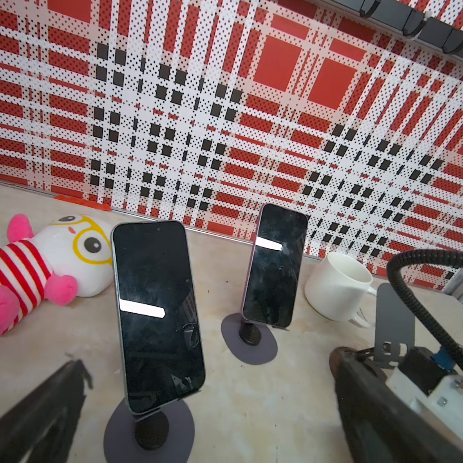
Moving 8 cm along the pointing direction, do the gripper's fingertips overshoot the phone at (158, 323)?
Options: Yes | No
No
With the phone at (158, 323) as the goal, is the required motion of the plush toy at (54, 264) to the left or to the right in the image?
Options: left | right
right
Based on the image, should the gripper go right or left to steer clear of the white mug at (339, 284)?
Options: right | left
left
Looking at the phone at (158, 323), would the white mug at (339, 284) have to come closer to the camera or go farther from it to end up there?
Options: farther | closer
closer
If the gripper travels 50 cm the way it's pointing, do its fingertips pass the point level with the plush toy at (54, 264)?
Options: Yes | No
Yes
